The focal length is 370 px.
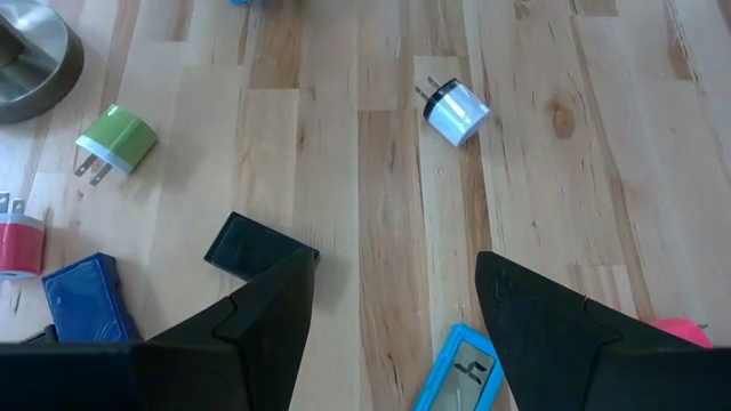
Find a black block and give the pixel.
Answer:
[257,247]

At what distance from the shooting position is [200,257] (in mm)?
237

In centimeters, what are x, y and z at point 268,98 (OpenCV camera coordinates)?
(-7.3, -8.1, 27.4)

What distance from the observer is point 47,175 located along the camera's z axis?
25.1cm

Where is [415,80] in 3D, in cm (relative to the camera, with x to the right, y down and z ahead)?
(3.6, -9.8, 28.3)

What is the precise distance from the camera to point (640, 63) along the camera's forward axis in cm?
29.4

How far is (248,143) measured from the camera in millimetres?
263

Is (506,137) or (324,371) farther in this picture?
(506,137)

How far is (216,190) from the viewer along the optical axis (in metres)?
0.251

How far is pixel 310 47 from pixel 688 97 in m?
0.298

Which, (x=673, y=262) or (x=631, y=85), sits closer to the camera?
(x=673, y=262)

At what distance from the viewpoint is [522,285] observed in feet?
0.265

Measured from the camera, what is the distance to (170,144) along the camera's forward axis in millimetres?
261

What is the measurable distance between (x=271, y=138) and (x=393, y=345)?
16.3cm

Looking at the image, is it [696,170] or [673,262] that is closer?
[673,262]

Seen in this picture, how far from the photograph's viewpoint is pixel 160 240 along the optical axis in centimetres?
23.9

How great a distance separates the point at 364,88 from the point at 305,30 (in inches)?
2.84

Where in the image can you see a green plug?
[118, 139]

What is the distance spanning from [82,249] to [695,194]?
419mm

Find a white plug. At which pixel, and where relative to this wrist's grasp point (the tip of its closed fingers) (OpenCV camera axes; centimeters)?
(454, 111), offset (4.7, -8.3, 13.3)
